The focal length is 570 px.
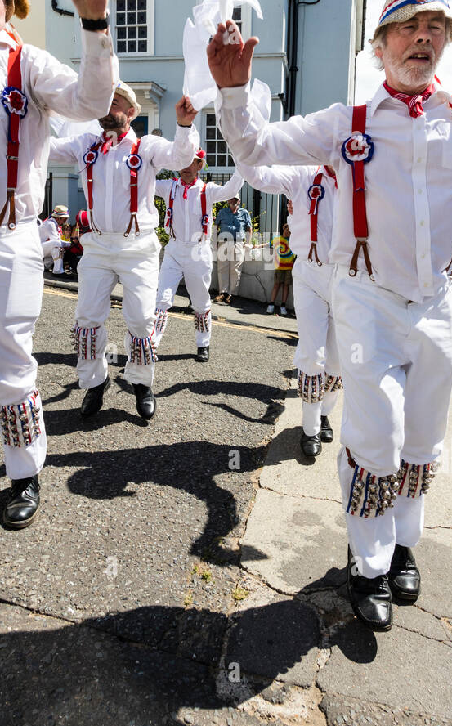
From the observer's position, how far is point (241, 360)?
6124 millimetres

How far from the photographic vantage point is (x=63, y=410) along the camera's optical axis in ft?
13.9

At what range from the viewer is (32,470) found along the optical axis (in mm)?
2793

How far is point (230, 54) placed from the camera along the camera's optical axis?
1813 mm

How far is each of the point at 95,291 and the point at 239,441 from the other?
57.0 inches

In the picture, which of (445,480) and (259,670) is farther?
(445,480)

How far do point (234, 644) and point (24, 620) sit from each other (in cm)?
74

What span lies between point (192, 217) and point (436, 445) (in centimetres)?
431

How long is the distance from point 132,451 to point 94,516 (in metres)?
0.78

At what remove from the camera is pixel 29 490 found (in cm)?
282

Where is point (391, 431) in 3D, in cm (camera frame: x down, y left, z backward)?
(24, -60, -211)

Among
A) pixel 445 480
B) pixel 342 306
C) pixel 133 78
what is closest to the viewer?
pixel 342 306

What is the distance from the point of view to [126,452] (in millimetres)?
3610

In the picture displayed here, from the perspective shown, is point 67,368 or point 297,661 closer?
point 297,661

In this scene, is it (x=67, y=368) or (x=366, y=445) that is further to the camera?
(x=67, y=368)

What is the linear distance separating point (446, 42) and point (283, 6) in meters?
14.3

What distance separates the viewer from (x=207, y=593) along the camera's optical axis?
239cm

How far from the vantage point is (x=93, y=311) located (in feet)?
13.2

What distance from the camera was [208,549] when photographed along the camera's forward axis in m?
2.69

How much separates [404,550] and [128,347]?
244cm

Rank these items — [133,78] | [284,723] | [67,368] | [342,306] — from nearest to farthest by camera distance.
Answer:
[284,723]
[342,306]
[67,368]
[133,78]

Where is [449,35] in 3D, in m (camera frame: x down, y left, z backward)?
(-1.30, -0.89, -2.12)

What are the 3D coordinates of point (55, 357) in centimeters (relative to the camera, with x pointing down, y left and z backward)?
(-6, 161, -549)
